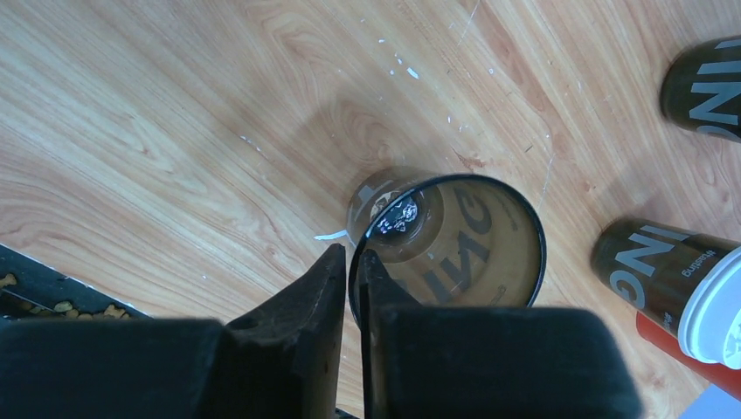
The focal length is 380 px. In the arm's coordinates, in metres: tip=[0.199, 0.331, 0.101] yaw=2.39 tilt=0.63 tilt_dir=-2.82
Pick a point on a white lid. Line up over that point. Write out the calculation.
White lid: pixel (709, 338)
Spot straight below the gripper: (312, 194)
Offset right in the image ≈ 0.228 m
Offset up in the image ≈ -0.093 m
Image right, in the arm's axes = (cos(yaw), sin(yaw)) = (cos(2.39), sin(2.39)) = (-0.731, 0.683)
Image up, in the arm's axes = (-sin(yaw), cos(yaw)) = (-0.683, -0.731)
Move = offset right · image right + offset up · image up = 0.228 · (-0.731, 0.683) + (-0.093) · (-0.683, -0.731) = (-0.103, 0.224) m
Goal = tip + move = (0.199, 0.331) + (-0.103, 0.224) = (0.096, 0.555) m
Distance to move = √((-0.103)² + 0.224²) = 0.247 m
Lined up to begin with (within 0.02 m)? 0.247 ≥ 0.02, so no
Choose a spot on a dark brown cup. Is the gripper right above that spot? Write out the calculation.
Dark brown cup: pixel (701, 87)
Spot straight below the gripper: (312, 194)
Offset right in the image ≈ 0.266 m
Offset up in the image ≈ 0.057 m
Image right, in the arm's axes = (cos(yaw), sin(yaw)) = (cos(2.39), sin(2.39)) = (-0.731, 0.683)
Image up, in the arm's axes = (-sin(yaw), cos(yaw)) = (-0.683, -0.731)
Move = offset right · image right + offset up · image up = 0.266 · (-0.731, 0.683) + 0.057 · (-0.683, -0.731) = (-0.233, 0.140) m
Goal = tip + move = (0.199, 0.331) + (-0.233, 0.140) = (-0.034, 0.471) m
Distance to move = √((-0.233)² + 0.140²) = 0.272 m
Lined up (within 0.02 m)? 0.272 ≥ 0.02, so no
